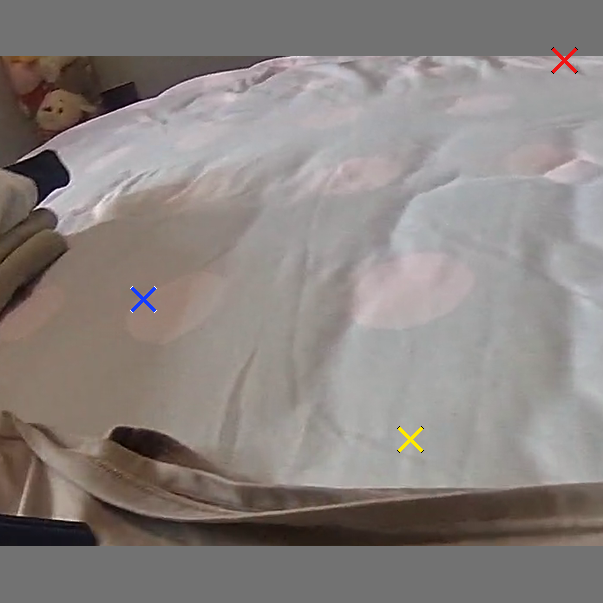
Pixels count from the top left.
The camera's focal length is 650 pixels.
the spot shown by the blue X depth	0.435 m
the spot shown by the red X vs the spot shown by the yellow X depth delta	0.431 m
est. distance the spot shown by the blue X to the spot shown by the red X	0.559 m
